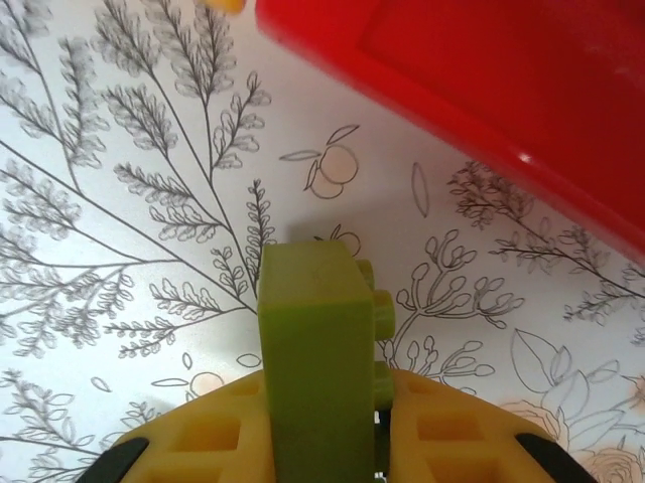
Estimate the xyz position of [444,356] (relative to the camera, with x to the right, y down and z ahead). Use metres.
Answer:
(0.035, 0.033, 0.113)

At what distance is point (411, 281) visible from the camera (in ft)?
0.347

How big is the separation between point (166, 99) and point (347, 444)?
0.266 ft

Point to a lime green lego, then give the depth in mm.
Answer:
(314,343), 66 mm

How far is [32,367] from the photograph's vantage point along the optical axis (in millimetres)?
101

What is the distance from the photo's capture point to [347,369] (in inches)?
2.68

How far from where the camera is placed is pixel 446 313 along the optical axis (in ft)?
0.359

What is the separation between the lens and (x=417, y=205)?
0.100 metres

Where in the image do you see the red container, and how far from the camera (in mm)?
(484, 91), 56 mm

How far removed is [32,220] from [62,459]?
0.069m

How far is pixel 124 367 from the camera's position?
4.08 inches

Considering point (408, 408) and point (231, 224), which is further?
point (231, 224)

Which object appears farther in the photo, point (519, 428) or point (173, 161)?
point (173, 161)

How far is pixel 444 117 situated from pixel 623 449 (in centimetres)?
14.0

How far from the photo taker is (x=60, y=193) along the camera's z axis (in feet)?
0.295

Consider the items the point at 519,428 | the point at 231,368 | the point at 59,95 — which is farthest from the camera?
the point at 231,368

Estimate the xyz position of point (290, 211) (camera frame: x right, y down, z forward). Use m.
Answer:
(-0.009, -0.007, 0.097)

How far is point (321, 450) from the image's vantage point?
0.073 meters
